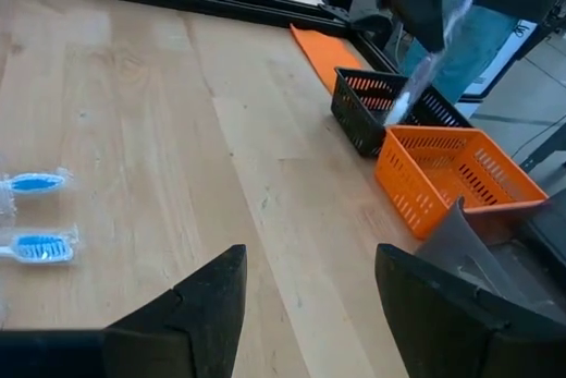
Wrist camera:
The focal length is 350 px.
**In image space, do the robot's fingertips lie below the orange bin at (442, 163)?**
Yes.

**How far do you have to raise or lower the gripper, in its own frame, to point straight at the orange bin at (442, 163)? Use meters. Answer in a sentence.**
In gripper coordinates, the vertical correction needed to align with the orange bin at (442, 163) is 0.056 meters down.

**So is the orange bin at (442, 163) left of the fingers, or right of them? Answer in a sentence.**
With respect to the fingers, the orange bin at (442, 163) is located on the right.

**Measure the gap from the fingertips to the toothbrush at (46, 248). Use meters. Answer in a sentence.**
The toothbrush at (46, 248) sits 0.176 meters from the gripper's fingertips.

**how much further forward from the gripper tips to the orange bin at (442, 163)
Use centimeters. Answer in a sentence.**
In the pointing direction, the distance still to close between the jaws and the orange bin at (442, 163) is 31.5 centimeters.

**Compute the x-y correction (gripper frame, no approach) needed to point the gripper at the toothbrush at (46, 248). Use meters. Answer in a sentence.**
The alignment correction needed for the toothbrush at (46, 248) in the gripper's own frame is 0.146 meters left and 0.046 meters down.

